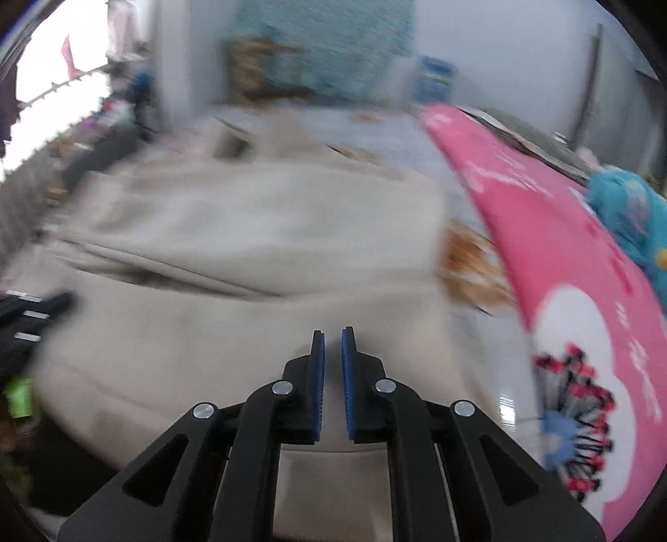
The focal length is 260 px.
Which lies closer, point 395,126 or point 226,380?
point 226,380

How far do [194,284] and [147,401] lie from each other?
0.09m

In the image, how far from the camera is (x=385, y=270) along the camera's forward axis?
0.17m

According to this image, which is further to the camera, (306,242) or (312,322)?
(306,242)

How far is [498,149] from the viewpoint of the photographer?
403mm

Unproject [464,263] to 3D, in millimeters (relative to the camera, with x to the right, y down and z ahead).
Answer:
(117, -11, 202)

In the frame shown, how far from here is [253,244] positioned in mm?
182

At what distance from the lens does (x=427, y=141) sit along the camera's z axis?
1.438ft

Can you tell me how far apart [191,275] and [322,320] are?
100 mm

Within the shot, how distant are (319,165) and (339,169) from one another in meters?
0.02

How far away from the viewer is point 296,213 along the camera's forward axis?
0.696ft

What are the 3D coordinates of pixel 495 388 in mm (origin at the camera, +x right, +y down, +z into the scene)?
(105, 72, 128)

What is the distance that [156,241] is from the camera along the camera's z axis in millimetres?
181

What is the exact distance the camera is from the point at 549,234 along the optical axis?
217mm

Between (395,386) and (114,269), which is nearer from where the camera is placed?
(395,386)

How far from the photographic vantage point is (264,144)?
1.022 ft

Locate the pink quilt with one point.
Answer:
(563, 259)

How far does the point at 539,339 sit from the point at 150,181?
1.458 feet
